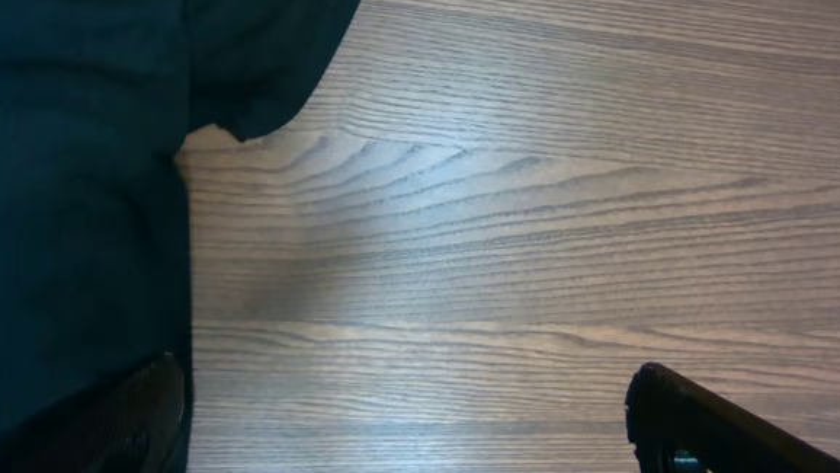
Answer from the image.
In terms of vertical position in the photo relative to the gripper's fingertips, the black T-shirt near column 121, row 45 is further up.
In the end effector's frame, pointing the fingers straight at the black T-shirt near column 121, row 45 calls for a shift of 16 cm left and 4 cm up.
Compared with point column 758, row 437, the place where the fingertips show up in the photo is higher.
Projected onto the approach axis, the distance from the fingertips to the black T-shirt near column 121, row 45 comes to 20 cm.
